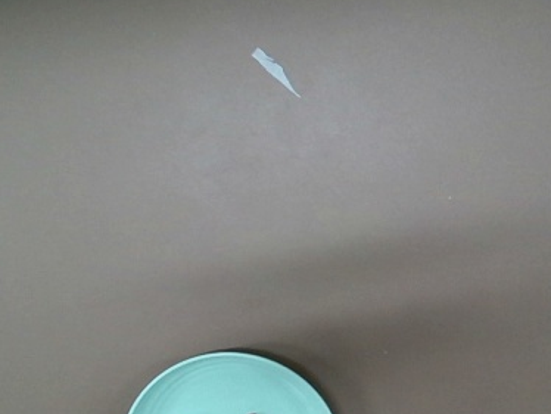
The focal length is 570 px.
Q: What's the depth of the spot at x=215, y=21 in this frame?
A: Along the camera's viewing axis, the spot at x=215, y=21 is 49.8cm out.
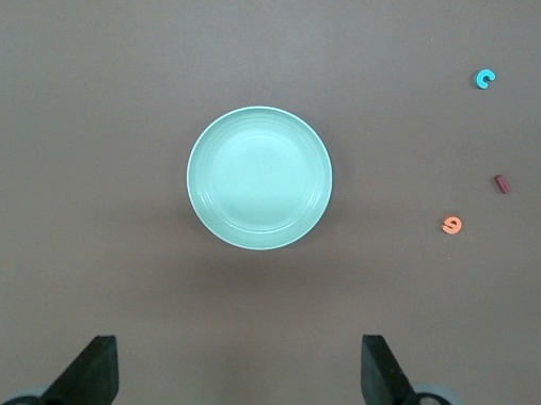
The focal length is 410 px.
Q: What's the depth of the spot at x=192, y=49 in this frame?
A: Along the camera's viewing axis, the spot at x=192, y=49 is 54.6cm out.
